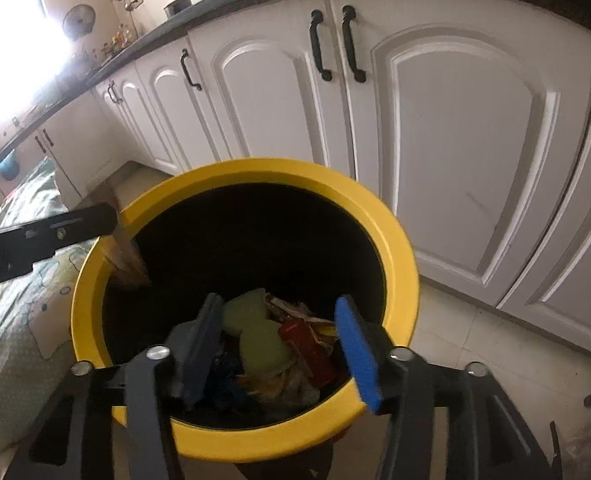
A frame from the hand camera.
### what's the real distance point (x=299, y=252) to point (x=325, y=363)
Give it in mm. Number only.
137

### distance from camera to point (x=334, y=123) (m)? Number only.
0.463

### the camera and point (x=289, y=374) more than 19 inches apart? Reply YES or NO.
NO

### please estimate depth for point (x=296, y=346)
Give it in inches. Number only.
11.5

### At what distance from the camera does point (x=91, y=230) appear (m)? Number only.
0.113

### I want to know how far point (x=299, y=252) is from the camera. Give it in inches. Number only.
12.6

